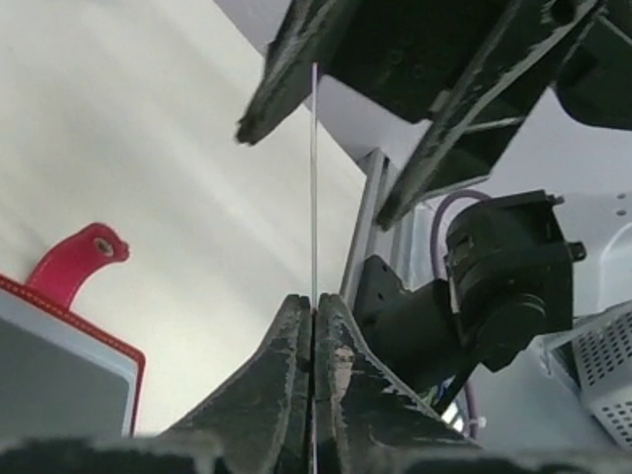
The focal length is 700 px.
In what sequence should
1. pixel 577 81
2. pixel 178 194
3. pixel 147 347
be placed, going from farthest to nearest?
1. pixel 178 194
2. pixel 147 347
3. pixel 577 81

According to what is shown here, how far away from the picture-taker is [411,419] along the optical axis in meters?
0.08

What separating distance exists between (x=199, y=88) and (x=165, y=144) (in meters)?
0.09

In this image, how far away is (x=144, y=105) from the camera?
0.43 meters

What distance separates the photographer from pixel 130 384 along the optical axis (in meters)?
0.29

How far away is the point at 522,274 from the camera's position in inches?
15.78

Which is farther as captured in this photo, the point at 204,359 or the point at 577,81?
the point at 204,359

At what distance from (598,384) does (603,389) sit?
11mm

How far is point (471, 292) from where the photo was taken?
41.4 centimetres

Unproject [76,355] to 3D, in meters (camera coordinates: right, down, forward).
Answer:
(-0.095, 0.047, 0.278)

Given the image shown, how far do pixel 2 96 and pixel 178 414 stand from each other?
17.6 centimetres

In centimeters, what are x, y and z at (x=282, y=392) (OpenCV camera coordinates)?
(-0.4, 2.0, 9.1)

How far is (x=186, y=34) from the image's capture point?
0.53m

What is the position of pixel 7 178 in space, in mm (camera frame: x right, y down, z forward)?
(-139, -26, 315)

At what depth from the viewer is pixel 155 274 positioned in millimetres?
359

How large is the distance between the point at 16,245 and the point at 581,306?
31.1 cm

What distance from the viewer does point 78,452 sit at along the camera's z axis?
0.03m

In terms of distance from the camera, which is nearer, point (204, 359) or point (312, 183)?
point (204, 359)

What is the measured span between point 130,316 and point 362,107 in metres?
0.45

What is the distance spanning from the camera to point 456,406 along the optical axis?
0.53 meters

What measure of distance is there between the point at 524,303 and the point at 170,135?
0.782ft

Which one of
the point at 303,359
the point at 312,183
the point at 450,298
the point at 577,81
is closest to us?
the point at 303,359
